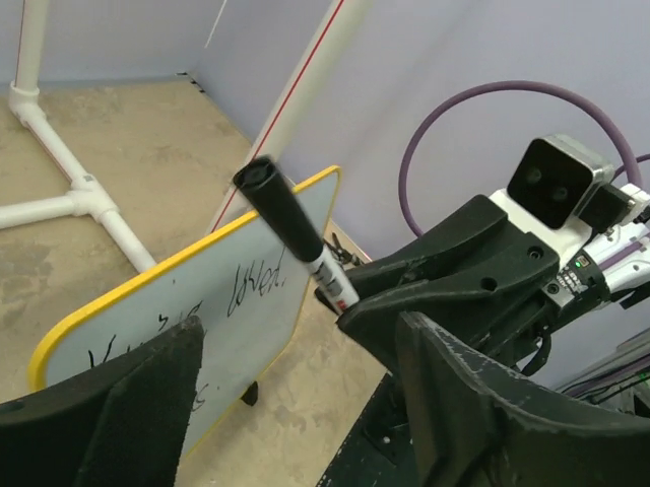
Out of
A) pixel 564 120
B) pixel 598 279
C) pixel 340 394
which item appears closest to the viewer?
pixel 598 279

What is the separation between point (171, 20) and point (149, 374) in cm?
90.7

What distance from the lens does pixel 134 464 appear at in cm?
9.4

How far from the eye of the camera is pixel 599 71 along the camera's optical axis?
63.9cm

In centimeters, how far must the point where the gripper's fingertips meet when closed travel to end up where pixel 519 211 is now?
16.2

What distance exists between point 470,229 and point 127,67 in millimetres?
826

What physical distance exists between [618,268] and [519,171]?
0.707 ft

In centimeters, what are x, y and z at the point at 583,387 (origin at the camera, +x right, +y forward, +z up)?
(47.9, 79.2, -26.6)

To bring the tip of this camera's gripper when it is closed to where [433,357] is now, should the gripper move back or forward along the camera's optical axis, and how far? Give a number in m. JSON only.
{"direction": "back", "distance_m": 0.033}

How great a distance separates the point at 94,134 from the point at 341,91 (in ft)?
1.46

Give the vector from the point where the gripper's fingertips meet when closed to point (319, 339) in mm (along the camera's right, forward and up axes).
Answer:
(-3, 527, -123)

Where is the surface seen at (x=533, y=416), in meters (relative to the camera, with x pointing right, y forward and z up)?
(0.032, 0.066, -0.027)

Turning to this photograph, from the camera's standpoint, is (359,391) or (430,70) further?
(430,70)

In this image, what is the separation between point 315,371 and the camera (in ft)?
2.08

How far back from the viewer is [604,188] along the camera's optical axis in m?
0.23

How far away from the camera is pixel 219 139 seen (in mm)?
868

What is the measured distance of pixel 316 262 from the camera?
143 mm

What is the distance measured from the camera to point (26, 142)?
61.0 centimetres

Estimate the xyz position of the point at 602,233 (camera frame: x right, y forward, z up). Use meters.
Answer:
(0.154, 0.239, 0.005)

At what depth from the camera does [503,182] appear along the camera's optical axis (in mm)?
761

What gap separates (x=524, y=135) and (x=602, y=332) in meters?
0.38

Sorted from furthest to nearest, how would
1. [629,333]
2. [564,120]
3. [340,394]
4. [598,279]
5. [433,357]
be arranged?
[629,333] > [564,120] > [340,394] > [598,279] > [433,357]

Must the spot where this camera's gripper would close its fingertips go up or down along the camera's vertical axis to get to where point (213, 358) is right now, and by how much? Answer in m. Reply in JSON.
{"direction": "down", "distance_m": 0.079}

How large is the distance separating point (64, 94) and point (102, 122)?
0.07 metres

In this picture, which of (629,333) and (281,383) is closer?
(281,383)

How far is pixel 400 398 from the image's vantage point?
25.77 inches

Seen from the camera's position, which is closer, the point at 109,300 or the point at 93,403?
the point at 93,403
